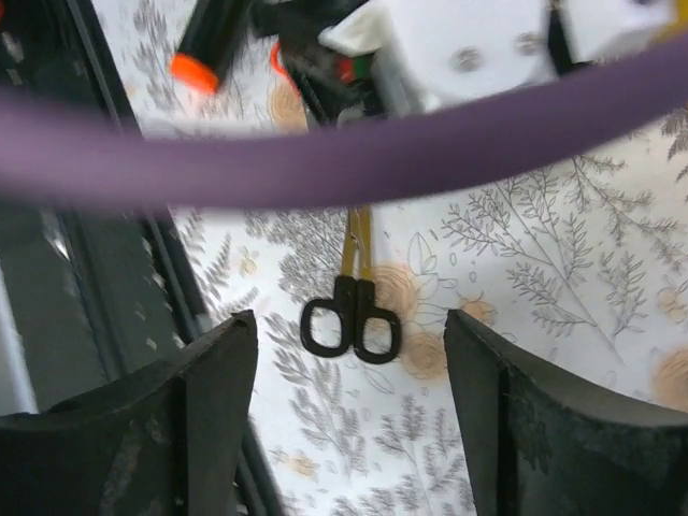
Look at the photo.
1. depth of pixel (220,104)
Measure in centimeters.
Pixel (220,104) is at a depth of 33.6 centimeters.
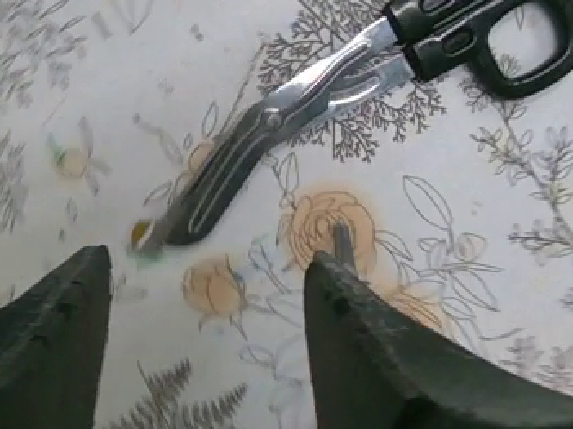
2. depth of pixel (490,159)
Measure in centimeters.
Pixel (490,159) is at a depth of 21.6 centimeters.
